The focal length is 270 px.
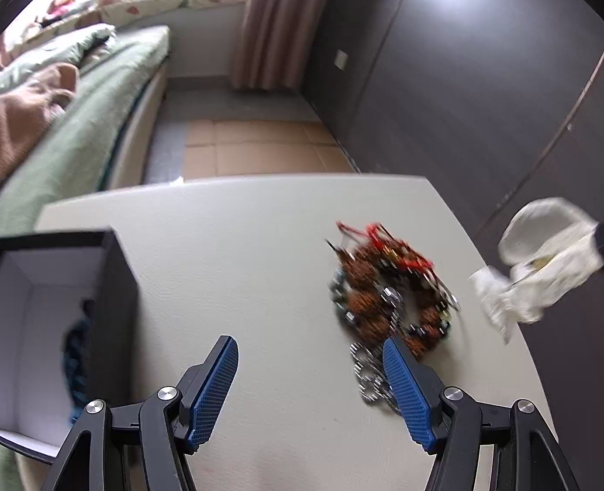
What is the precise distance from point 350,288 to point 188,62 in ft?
5.32

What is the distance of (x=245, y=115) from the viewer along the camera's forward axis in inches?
46.98

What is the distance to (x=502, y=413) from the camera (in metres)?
0.05

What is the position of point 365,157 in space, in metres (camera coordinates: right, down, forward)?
(0.244, -0.346, 0.996)

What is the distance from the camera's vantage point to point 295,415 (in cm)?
12.8

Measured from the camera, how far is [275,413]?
0.13m

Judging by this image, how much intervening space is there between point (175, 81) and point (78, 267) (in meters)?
1.61

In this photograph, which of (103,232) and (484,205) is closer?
(103,232)

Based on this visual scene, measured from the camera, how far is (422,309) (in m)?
0.18

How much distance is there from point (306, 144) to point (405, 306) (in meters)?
1.06

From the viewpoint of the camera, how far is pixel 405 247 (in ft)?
0.61

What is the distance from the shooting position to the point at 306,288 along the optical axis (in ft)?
0.59

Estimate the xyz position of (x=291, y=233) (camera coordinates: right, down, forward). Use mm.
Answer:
(-8, -10, 207)

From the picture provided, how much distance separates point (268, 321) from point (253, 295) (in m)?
0.02

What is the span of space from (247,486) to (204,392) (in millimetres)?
80

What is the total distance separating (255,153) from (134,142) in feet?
1.67

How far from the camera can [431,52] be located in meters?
0.58

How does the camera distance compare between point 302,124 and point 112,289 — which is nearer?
point 112,289

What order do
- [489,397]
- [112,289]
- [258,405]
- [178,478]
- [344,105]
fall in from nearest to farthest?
[178,478]
[112,289]
[258,405]
[489,397]
[344,105]

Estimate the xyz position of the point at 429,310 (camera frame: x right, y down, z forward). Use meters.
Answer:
(0.090, 0.045, 0.170)

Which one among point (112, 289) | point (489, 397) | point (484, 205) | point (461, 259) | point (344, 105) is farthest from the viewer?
point (344, 105)

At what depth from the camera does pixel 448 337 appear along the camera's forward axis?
0.18 m
